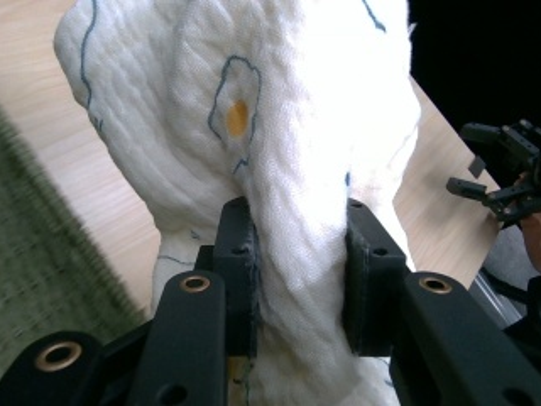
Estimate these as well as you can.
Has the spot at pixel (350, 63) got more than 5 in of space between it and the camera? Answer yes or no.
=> no
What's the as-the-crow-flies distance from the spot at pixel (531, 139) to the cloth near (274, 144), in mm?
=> roughly 473 mm
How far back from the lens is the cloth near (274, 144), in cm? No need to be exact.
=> roughly 8 cm
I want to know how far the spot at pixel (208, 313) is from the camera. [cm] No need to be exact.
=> roughly 6 cm
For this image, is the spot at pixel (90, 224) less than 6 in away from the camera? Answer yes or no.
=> no
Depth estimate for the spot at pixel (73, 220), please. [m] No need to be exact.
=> roughly 0.26 m
